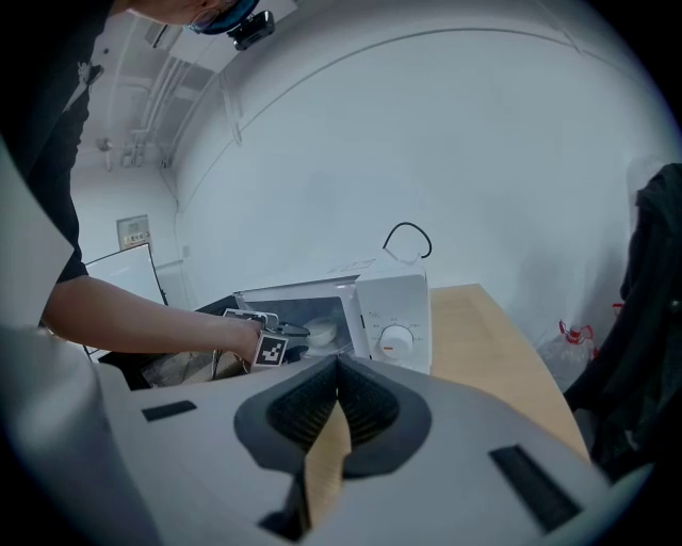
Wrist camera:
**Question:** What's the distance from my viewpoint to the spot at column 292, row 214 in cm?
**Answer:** 84.0 cm

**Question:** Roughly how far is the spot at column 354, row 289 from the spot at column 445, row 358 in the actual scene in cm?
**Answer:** 27.5 cm

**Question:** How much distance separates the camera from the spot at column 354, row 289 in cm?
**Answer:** 21.6 cm

